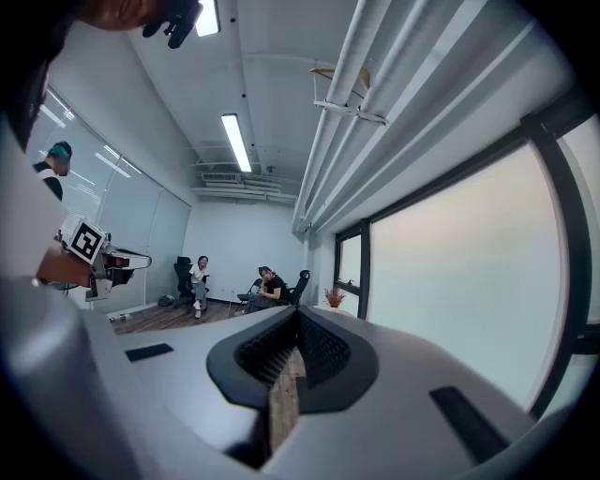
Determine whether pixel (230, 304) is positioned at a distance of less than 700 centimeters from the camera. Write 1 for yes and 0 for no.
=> 1
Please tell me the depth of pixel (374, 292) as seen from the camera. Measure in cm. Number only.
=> 144.1
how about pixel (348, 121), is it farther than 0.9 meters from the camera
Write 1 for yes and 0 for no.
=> 1
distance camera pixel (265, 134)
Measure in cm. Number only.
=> 211.1
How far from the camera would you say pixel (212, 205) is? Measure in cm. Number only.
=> 347.3
